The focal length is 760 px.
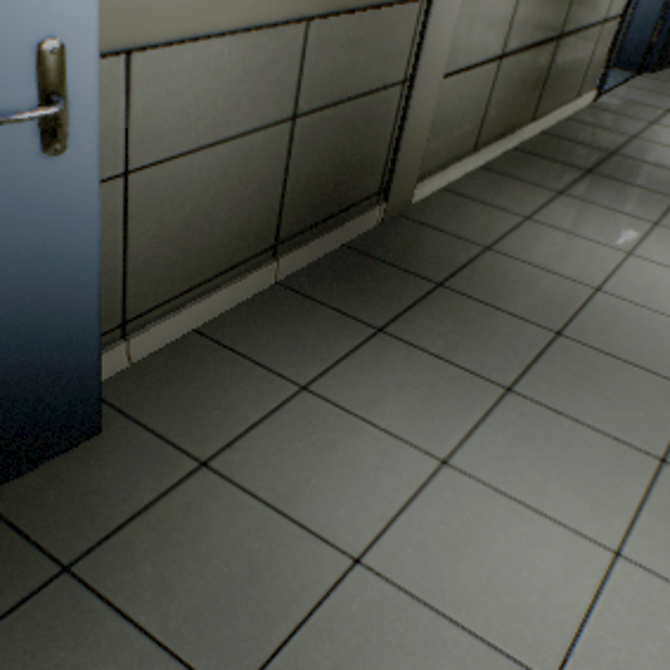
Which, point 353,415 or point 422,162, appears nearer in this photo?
point 353,415

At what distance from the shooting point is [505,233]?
3.78m

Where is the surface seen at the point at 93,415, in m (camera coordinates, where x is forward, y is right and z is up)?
(1.98, -0.66, -0.22)

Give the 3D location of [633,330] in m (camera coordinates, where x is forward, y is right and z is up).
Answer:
(3.16, 1.14, 0.01)

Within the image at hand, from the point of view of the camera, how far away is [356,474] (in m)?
2.15

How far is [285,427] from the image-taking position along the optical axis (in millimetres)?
2267

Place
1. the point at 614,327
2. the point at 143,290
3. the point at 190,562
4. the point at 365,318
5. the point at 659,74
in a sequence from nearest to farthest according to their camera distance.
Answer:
the point at 190,562
the point at 143,290
the point at 365,318
the point at 614,327
the point at 659,74

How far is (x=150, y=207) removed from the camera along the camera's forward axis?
2.19m

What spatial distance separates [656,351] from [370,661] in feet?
6.24

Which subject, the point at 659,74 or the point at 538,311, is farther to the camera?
the point at 659,74

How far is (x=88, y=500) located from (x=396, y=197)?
2.29m

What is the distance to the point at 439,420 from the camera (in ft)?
7.99

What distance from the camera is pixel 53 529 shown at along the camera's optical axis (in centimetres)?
177

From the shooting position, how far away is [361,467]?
7.14 ft

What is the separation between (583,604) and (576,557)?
0.15m

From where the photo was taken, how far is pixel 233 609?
168 cm

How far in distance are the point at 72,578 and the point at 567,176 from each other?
3.81 m

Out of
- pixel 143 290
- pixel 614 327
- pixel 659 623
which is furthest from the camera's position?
pixel 614 327

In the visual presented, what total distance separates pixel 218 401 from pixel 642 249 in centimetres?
245

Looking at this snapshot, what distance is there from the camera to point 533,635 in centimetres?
180

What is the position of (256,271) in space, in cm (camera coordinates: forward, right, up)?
(285, -31, 23)

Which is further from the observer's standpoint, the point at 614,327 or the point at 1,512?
the point at 614,327

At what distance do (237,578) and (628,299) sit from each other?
7.50ft
